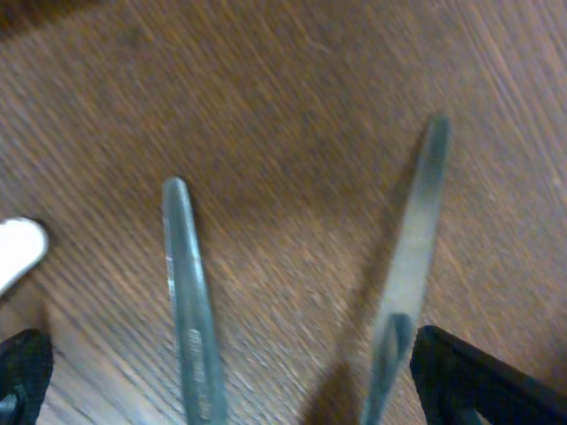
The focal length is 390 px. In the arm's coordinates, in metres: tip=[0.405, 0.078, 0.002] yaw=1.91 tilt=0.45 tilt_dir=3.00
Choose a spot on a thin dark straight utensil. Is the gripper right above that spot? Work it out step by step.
Thin dark straight utensil: at (204, 407)
Spot straight below the gripper: (219, 328)
Error right in the picture ≈ -0.004 m
Error up in the picture ≈ -0.024 m
Picture right, in the arm's axes = (cos(yaw), sin(yaw)) = (cos(1.91), sin(1.91)) = (-0.333, 0.943)
Picture up, in the arm's axes = (-sin(yaw), cos(yaw)) = (-0.943, -0.333)
Move = error right × picture right + error up × picture up = -0.004 × (-0.333, 0.943) + (-0.024) × (-0.943, -0.333) = (0.024, 0.004) m
Goal = tip + move = (0.405, 0.078) + (0.024, 0.004) = (0.429, 0.082) m
Distance to move = √(0.024² + 0.004²) = 0.024 m
Lined up (within 0.02 m)? 0.024 ≥ 0.02, so no
